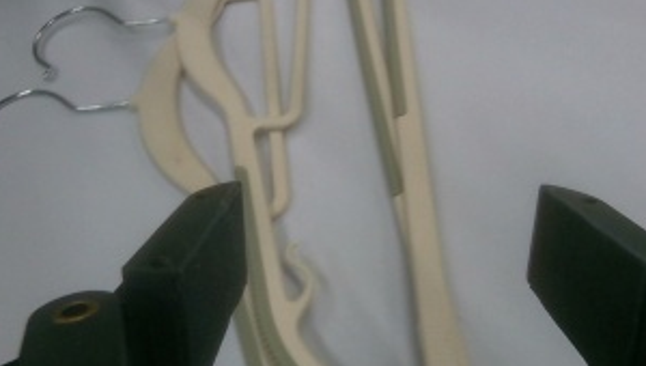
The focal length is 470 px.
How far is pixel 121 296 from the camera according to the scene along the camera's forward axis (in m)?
0.07

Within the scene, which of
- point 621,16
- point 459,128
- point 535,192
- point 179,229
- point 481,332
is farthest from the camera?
point 621,16

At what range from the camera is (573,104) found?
221 mm

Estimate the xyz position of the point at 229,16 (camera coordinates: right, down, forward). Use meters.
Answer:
(-0.053, -0.095, 0.268)

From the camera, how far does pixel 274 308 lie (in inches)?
6.78

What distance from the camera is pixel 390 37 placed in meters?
0.24

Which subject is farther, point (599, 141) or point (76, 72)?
point (76, 72)

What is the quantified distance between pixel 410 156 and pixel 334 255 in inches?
2.17

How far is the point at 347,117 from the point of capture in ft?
0.74

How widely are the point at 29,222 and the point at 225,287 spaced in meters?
0.17

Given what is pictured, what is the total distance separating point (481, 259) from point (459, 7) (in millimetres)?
151

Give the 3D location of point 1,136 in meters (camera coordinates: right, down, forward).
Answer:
(-0.157, -0.023, 0.235)

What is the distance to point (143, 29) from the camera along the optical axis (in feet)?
0.88

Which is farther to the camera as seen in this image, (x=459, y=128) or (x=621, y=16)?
(x=621, y=16)

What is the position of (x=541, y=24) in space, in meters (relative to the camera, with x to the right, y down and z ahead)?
(0.120, -0.087, 0.250)

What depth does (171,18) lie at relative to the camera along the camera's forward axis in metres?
0.26

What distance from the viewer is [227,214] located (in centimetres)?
8.8

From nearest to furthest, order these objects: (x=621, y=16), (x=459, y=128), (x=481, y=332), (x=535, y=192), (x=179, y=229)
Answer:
(x=179, y=229) → (x=481, y=332) → (x=535, y=192) → (x=459, y=128) → (x=621, y=16)

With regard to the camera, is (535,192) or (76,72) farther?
(76,72)

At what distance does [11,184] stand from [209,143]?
9.2 cm

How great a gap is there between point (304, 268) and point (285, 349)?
34 mm

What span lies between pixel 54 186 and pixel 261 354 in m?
0.13

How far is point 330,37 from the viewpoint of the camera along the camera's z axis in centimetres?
25.5
